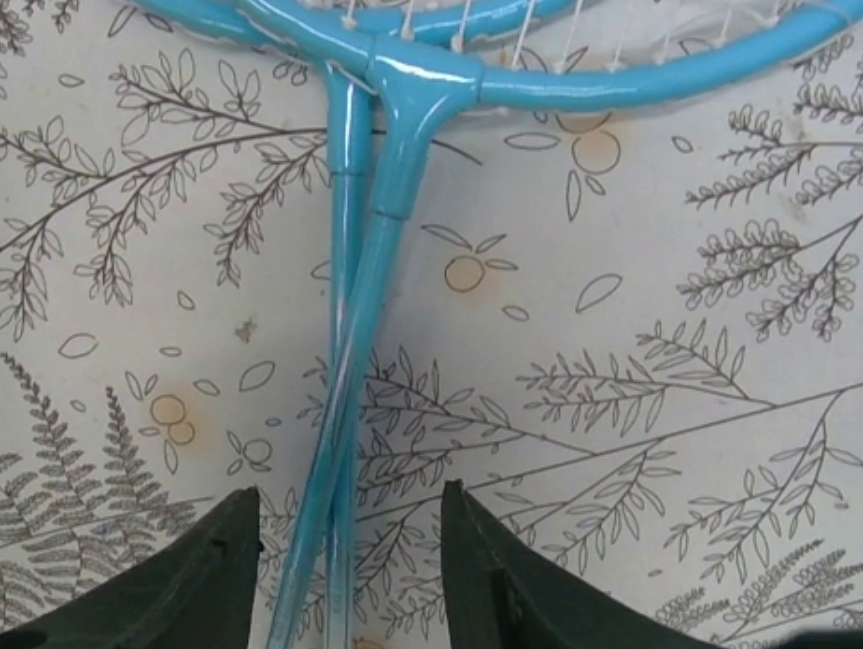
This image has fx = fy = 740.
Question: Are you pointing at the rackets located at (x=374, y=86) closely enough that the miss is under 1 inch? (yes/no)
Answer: no

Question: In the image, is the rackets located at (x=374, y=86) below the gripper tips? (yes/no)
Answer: No.

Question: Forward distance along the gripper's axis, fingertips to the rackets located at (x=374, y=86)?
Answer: Looking down the gripper's axis, the fingertips are behind the rackets located at (x=374, y=86) by 6.0 centimetres.

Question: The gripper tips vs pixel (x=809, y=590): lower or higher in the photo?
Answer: In the photo, the gripper tips appear higher than pixel (x=809, y=590).

